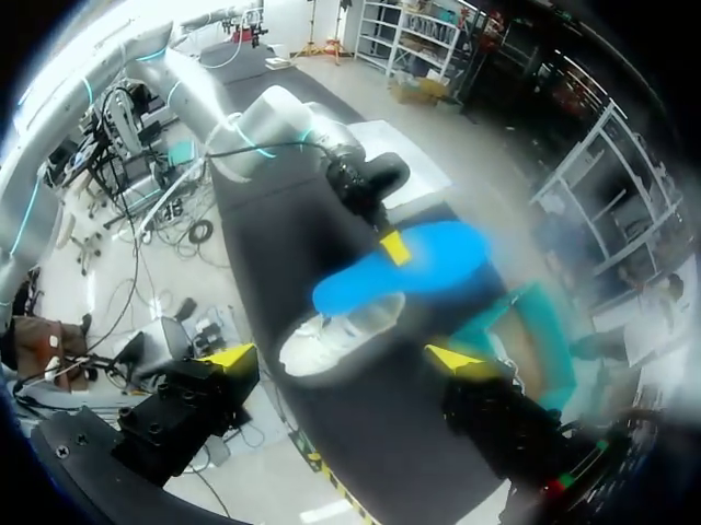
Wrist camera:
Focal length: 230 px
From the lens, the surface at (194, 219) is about 1447mm away.
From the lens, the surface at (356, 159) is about 330mm away.
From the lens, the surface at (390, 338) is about 522mm away.
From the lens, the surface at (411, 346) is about 519mm away.
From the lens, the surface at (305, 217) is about 636mm away.
